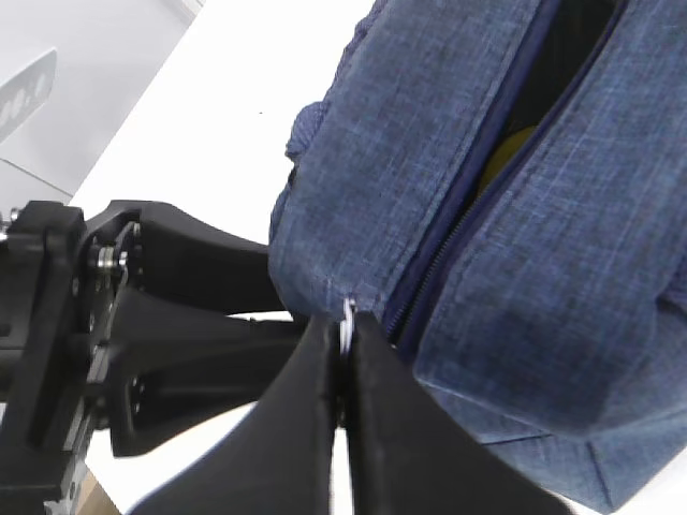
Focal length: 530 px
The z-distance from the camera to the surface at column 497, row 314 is 11.6 centimetres.
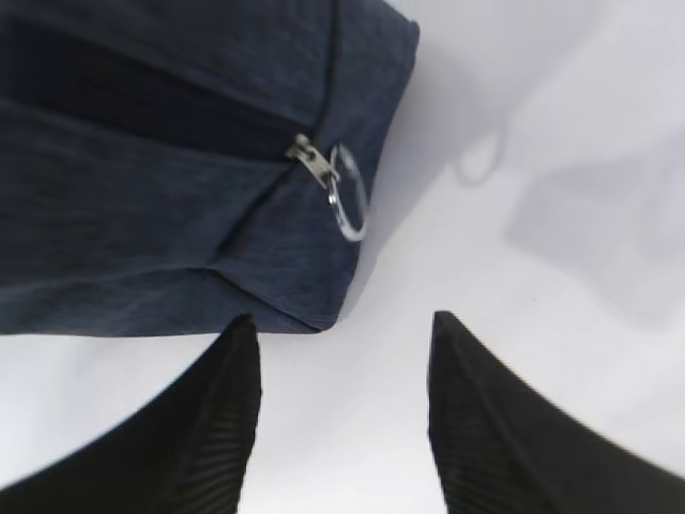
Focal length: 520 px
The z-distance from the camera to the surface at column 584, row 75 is 20.7 centimetres.
